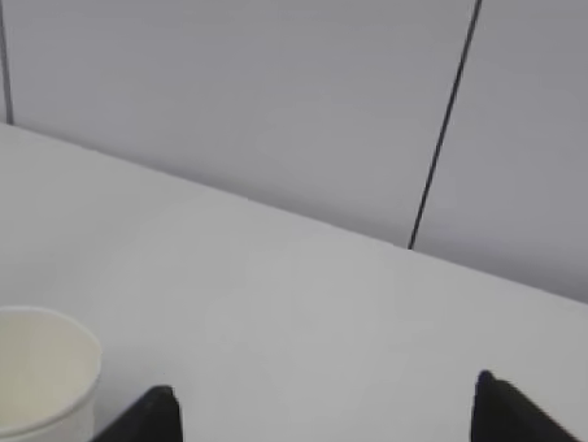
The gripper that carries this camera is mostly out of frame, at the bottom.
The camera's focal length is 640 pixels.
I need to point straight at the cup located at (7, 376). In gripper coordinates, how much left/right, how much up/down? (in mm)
left by 139 mm, down by 79 mm
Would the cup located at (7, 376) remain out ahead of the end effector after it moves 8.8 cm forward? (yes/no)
yes
